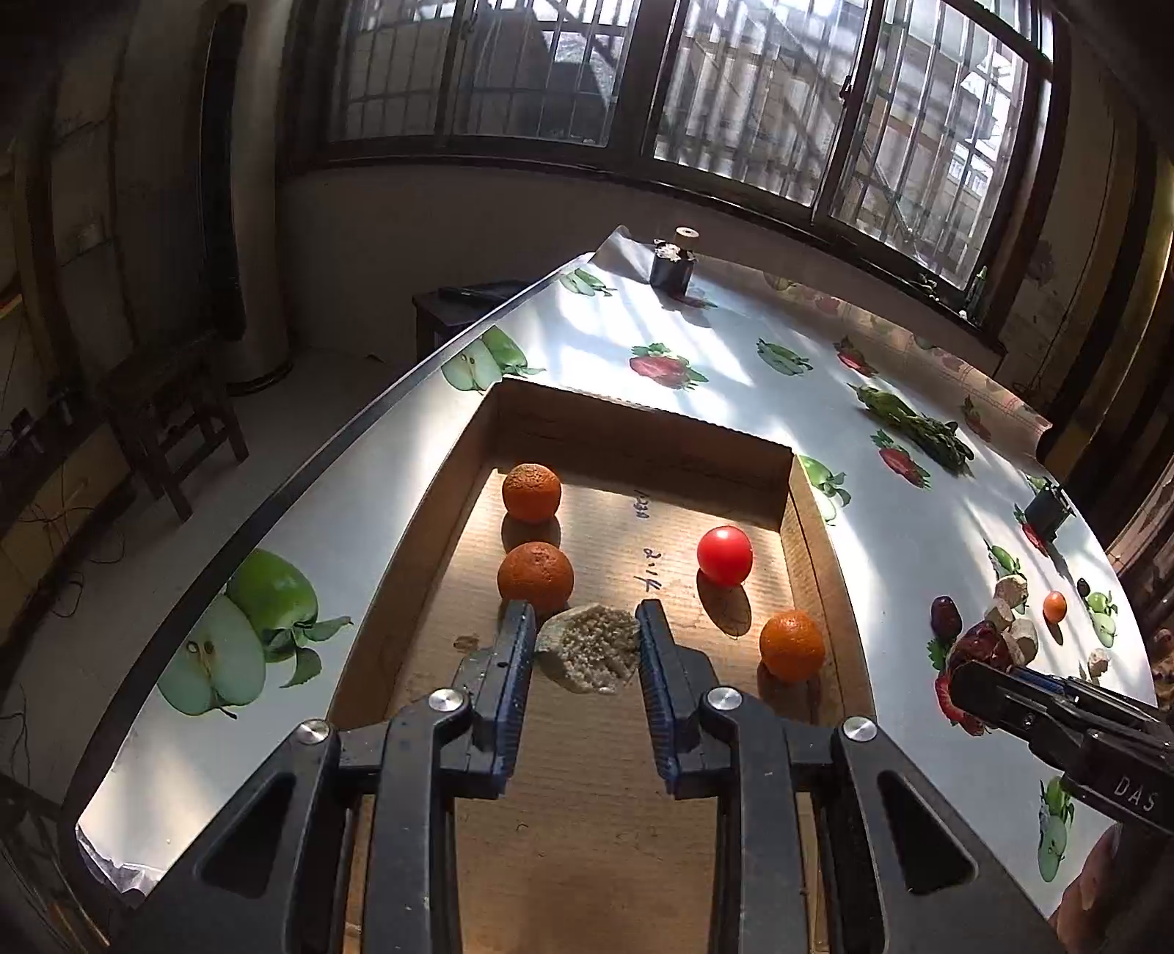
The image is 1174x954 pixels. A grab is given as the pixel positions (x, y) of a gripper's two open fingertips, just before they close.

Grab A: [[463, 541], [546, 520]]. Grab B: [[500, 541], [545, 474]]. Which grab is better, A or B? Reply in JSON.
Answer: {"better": "B", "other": "finger_hits_object"}

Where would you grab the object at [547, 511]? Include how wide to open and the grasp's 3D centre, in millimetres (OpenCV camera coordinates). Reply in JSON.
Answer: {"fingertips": [[481, 500], [577, 514]], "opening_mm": 52, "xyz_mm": [-30, 7, 240]}

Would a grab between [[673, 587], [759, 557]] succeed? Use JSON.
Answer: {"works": true}

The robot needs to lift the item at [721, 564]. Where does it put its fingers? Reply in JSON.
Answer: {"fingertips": [[676, 542], [756, 596]]}

